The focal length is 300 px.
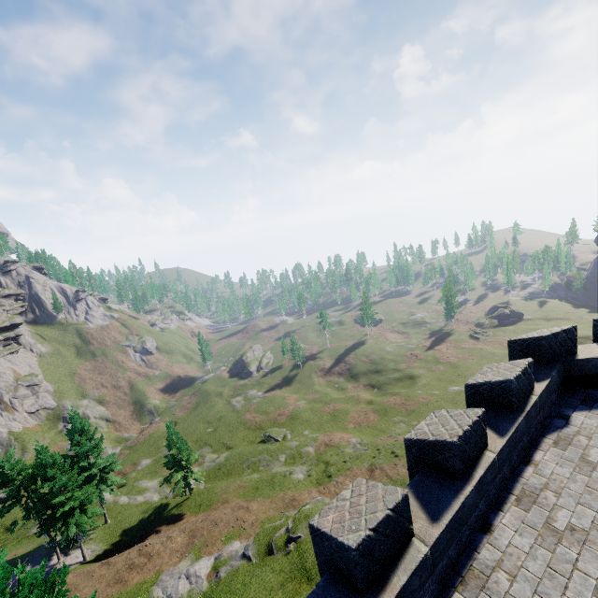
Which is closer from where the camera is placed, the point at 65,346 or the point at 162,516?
the point at 162,516

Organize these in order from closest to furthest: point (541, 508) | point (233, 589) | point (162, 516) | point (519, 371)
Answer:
point (541, 508), point (519, 371), point (233, 589), point (162, 516)

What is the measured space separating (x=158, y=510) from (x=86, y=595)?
10.6 metres

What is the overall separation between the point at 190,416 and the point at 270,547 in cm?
4872

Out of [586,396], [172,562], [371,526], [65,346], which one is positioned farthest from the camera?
[65,346]

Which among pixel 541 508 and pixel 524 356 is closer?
pixel 541 508

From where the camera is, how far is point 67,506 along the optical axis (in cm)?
2773

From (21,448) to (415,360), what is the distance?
83296 mm

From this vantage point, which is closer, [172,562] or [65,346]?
[172,562]

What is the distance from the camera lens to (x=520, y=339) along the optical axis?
9781 millimetres

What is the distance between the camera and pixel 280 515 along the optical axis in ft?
106

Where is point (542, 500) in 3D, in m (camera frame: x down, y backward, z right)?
(4.25, -6.32, 5.14)

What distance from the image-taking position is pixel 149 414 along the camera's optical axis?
7275 cm

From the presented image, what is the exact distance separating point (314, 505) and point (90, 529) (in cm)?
2879

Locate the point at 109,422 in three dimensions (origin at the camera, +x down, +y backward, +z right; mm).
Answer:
(28441, -68688, -43466)

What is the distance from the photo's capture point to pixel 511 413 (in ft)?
24.6

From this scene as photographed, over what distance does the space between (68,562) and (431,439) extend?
42.6m

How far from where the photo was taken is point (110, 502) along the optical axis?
135ft

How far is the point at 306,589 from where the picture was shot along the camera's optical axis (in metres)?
20.0

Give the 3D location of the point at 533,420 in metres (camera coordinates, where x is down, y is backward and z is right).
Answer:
(3.12, -7.72, 6.04)

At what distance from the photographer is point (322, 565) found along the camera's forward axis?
5273 millimetres

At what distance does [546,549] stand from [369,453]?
126 ft

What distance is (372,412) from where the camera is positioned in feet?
181
